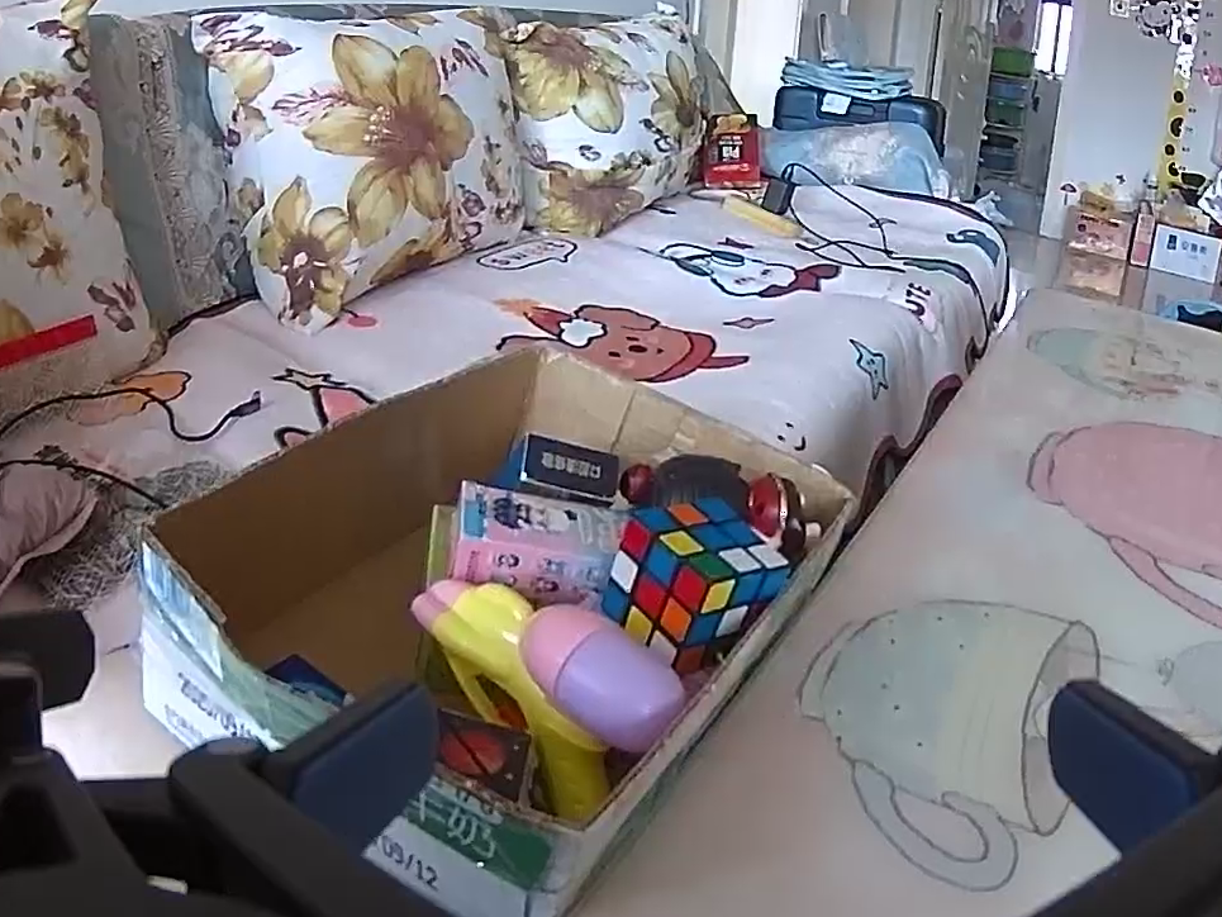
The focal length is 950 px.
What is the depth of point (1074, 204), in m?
3.906
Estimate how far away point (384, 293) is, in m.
1.031
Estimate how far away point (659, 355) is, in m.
1.041
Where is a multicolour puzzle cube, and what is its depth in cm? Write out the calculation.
Position in the image: (692, 571)
Endpoints: (628, 520), (741, 629)
Size in pixels = √((741 - 628)² + (629 - 520)²) = 157 px
Actual size ≈ 6.0 cm
Distance = focal length · actual size / size in pixels = 950 · 6.0 / 157 = 36.3 cm
